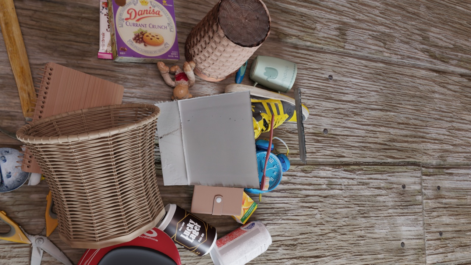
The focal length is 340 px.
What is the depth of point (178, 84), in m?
0.75
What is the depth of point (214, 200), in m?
0.77
